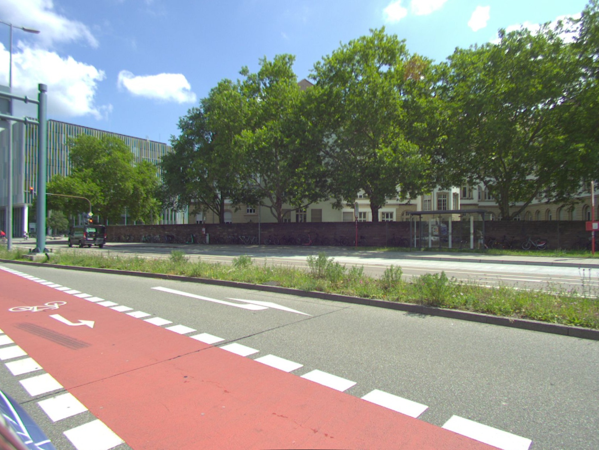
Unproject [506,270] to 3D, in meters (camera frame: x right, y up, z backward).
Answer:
(8.44, -1.81, -14.99)

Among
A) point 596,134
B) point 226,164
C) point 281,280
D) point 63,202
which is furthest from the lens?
point 63,202

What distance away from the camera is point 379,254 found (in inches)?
905

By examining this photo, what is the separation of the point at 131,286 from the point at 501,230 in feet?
94.2

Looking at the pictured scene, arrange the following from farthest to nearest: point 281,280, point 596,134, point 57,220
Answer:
point 57,220, point 596,134, point 281,280

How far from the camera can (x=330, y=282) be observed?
8708 mm

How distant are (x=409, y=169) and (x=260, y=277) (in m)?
19.0

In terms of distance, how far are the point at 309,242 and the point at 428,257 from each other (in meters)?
16.1

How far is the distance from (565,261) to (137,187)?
52.7 metres

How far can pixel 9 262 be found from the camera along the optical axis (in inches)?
648

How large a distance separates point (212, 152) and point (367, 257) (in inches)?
818

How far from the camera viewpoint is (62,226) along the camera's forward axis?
3193 inches

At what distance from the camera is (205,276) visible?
10324 mm

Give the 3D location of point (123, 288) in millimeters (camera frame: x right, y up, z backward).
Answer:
(-4270, -1505, -9218)

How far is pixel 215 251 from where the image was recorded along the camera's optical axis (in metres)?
33.5

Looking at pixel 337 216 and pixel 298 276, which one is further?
pixel 337 216

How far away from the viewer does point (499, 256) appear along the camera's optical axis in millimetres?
19757

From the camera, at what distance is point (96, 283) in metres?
10.1

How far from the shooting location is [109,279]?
10.9 metres

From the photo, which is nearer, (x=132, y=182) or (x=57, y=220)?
(x=132, y=182)

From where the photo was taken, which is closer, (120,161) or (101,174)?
(120,161)

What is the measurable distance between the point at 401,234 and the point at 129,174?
1653 inches

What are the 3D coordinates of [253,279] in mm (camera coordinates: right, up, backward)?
(-1112, -1278, -9109)
